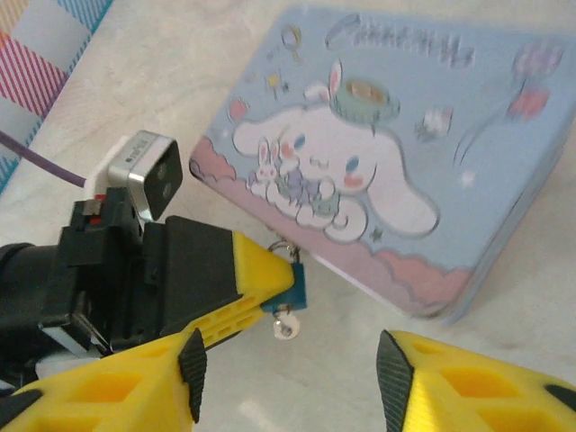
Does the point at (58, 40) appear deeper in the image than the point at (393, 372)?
Yes.
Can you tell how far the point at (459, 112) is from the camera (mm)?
About 150 millimetres.
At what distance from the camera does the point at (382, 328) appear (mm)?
About 208 millimetres.
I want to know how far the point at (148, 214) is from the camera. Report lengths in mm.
About 218 millimetres.
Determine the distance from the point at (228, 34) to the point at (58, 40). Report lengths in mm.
About 389 millimetres.
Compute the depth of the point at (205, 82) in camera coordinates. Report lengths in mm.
About 374 millimetres.
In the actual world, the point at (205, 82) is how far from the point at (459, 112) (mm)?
About 292 millimetres.
